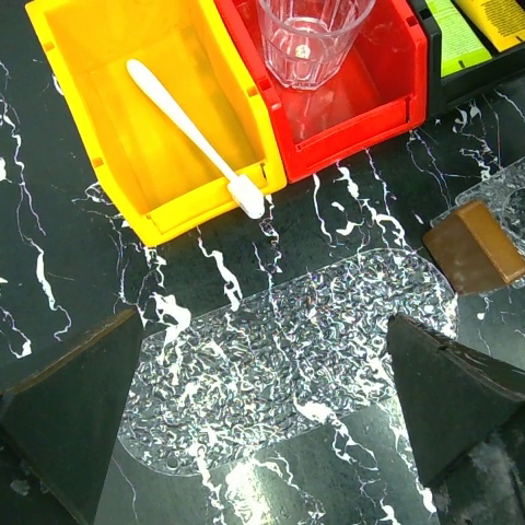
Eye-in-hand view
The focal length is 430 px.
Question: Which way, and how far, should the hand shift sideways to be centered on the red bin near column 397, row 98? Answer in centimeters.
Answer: Right 10.0 cm

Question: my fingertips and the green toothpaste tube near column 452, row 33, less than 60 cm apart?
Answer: Yes

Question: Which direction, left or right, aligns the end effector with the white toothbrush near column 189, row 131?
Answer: Left

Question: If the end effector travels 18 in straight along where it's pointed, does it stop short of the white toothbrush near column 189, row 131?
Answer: No

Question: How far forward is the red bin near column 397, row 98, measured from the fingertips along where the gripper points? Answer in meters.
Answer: Roughly 0.225 m

